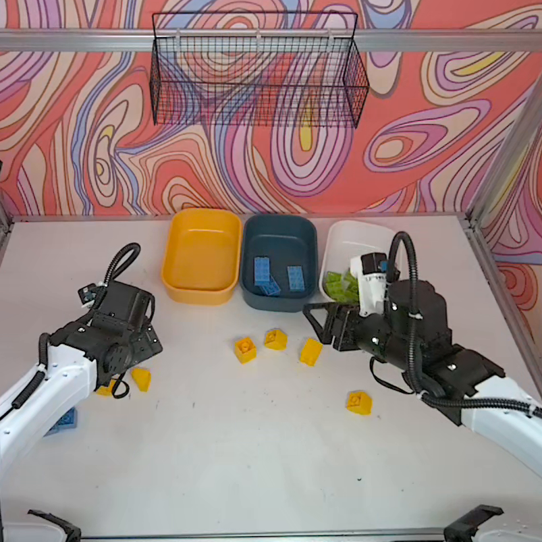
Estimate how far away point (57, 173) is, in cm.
118.8
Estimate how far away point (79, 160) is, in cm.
116.8
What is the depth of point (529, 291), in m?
1.082
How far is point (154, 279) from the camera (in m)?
1.079
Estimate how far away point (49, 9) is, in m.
0.911
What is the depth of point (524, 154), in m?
1.111
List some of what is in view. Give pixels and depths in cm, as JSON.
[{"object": "yellow plastic bin", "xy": [200, 266], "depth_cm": 112.9}]
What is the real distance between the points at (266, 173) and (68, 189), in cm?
49.0
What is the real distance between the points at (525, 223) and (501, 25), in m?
0.422
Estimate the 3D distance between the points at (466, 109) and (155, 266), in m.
0.762
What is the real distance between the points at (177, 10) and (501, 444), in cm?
85.7
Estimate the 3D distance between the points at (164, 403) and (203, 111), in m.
0.616
